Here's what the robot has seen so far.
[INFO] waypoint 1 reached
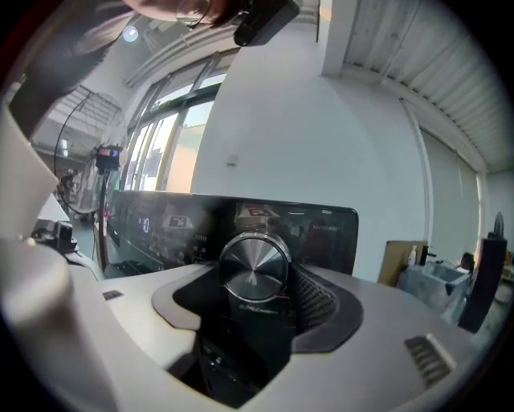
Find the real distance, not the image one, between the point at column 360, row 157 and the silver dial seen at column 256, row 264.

In the real scene, the point at column 360, row 157 and the silver dial seen at column 256, row 264 are separated by 1180 millimeters, point to point.

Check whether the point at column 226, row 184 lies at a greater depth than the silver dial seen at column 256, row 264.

yes

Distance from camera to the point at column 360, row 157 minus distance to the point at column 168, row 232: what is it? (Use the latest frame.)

Relative to the camera, the point at column 360, row 157 is deeper than the point at column 168, row 232 by 666 millimeters.

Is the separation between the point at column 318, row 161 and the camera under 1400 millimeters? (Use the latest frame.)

yes

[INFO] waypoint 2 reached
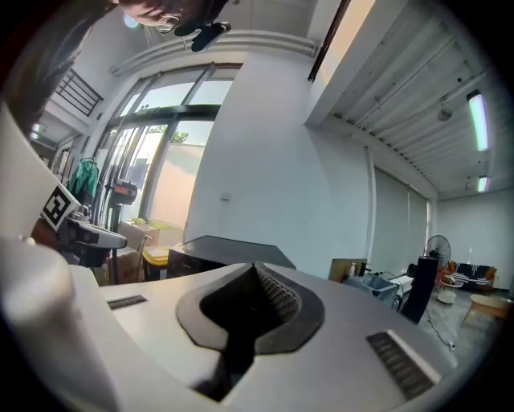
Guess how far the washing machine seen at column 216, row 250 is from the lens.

The range from the camera to the washing machine seen at column 216, row 250 is 637 millimeters.

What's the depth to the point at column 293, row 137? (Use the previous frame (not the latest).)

The estimated depth of the point at column 293, row 137 from the camera is 882 millimeters.

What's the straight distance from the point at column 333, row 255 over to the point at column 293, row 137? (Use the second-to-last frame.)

The estimated distance from the point at column 293, row 137 to the point at column 333, row 255 is 1006 millimeters.

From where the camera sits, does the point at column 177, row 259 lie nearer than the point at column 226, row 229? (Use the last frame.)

yes

